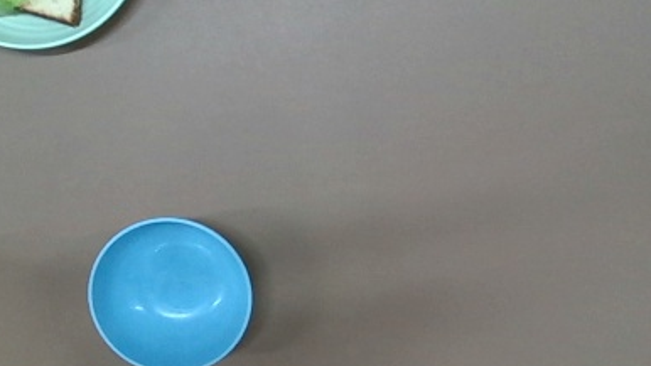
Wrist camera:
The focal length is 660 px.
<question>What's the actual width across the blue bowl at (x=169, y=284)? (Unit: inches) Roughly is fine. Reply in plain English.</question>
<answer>I'd estimate 5 inches.</answer>
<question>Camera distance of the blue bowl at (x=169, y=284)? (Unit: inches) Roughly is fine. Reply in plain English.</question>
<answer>Looks like 23 inches.</answer>
